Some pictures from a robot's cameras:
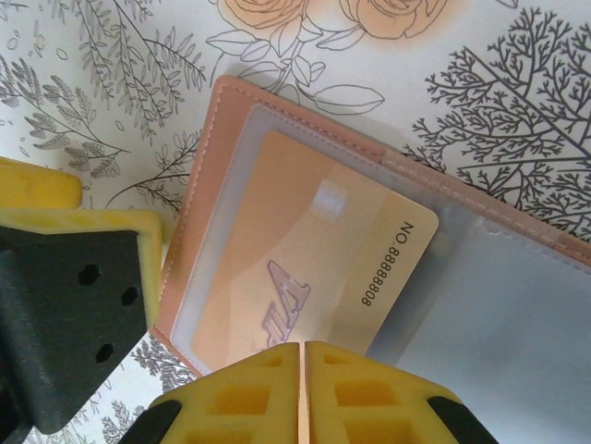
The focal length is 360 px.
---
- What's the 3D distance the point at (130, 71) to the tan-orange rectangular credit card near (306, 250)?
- Around 0.099m, point to point.
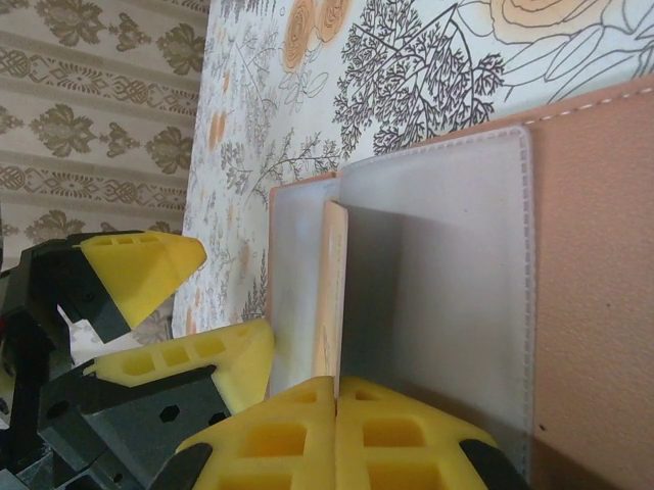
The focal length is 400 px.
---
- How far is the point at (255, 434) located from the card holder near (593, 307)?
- About 0.059m.
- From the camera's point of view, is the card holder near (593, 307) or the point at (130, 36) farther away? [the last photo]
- The point at (130, 36) is the farther one.
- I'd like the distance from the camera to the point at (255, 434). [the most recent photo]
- The point at (255, 434) sits about 0.069m away.
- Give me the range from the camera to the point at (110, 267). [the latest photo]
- The camera is 0.214m from the point at (110, 267).
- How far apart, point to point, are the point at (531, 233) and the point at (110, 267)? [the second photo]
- Around 0.211m, point to point.
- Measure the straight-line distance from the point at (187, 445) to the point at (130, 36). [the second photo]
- About 0.611m.
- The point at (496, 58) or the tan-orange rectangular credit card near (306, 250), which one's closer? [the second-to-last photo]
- Closer: the point at (496, 58)
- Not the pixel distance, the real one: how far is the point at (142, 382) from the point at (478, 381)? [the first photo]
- It comes to 0.139m.
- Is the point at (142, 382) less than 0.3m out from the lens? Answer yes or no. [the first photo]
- Yes.
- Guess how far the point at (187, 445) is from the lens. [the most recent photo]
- Approximately 0.063m.
